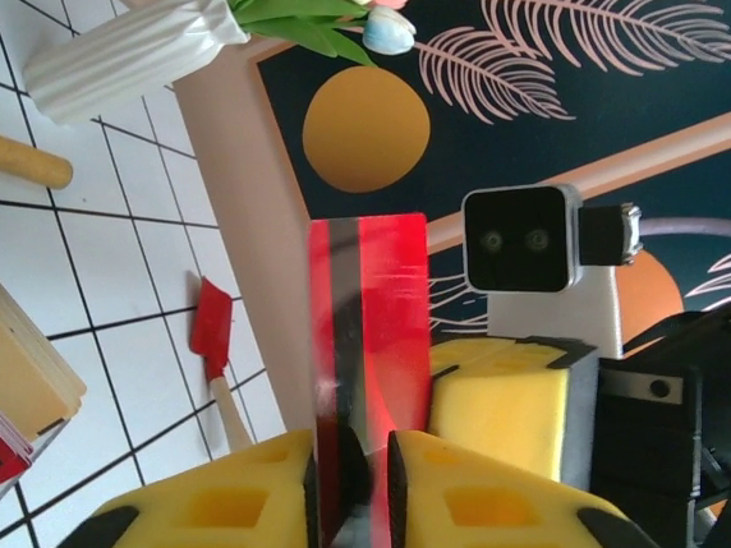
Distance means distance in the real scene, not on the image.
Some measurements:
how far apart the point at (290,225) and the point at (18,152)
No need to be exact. around 406mm
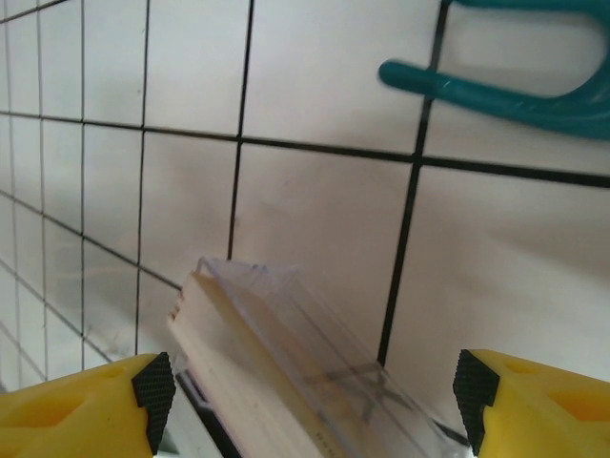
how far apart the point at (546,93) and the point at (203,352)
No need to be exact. around 133mm
